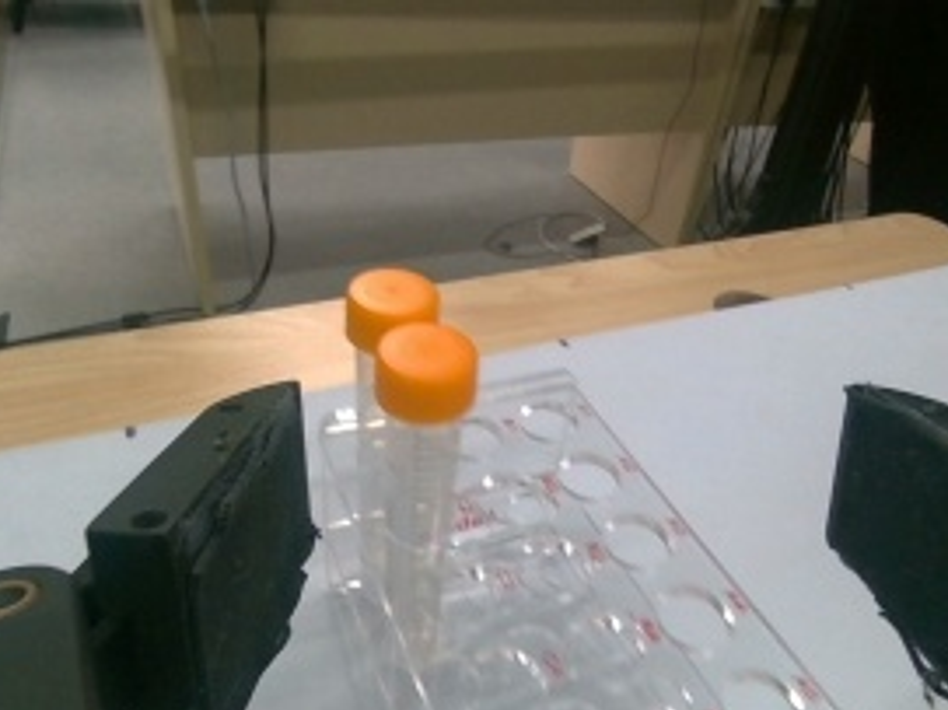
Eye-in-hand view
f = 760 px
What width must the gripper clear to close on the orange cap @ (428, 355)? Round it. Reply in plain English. For the orange cap @ (428, 355), the width is 2 centimetres.
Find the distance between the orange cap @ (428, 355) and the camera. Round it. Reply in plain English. The orange cap @ (428, 355) appears at a camera distance of 15 centimetres.
